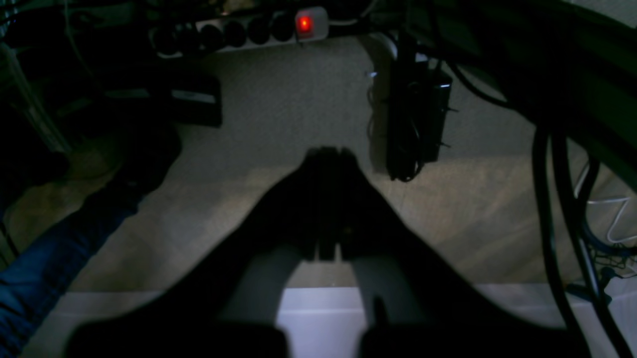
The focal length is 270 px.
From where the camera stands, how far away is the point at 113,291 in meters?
1.13

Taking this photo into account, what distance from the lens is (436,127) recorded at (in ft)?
1.70

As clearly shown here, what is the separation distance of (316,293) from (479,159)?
0.76 metres

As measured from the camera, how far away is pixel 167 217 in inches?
33.86

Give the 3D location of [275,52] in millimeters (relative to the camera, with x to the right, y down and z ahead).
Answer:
(-99, -268, 558)

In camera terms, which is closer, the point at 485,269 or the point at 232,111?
the point at 232,111

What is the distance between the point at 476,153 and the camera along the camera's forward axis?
0.69 meters

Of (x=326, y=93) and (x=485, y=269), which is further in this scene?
(x=485, y=269)

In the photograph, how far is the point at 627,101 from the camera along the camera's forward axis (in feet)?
0.39

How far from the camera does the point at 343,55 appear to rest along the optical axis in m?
0.55

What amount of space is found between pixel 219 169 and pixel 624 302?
1582mm

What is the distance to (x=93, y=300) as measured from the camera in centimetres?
111.4

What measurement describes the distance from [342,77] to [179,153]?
46.9 centimetres

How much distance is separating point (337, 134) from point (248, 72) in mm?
244

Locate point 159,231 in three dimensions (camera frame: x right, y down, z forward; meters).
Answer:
(-0.547, 0.165, 0.898)

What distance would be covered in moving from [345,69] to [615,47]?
48.7 centimetres

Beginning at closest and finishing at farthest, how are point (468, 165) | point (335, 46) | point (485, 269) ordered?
point (335, 46)
point (468, 165)
point (485, 269)

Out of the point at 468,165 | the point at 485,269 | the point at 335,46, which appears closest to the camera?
the point at 335,46

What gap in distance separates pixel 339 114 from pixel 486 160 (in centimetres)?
41.1

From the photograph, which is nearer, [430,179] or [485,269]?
[430,179]

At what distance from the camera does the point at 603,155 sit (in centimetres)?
12.7

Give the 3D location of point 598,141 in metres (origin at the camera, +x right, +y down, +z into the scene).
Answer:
(0.132, -0.019, 0.128)

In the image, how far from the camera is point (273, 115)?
64.1 centimetres
